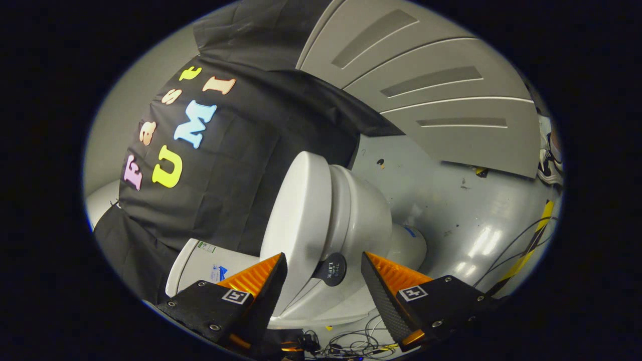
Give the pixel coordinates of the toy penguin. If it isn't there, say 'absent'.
absent

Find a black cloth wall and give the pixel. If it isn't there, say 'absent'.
235,165

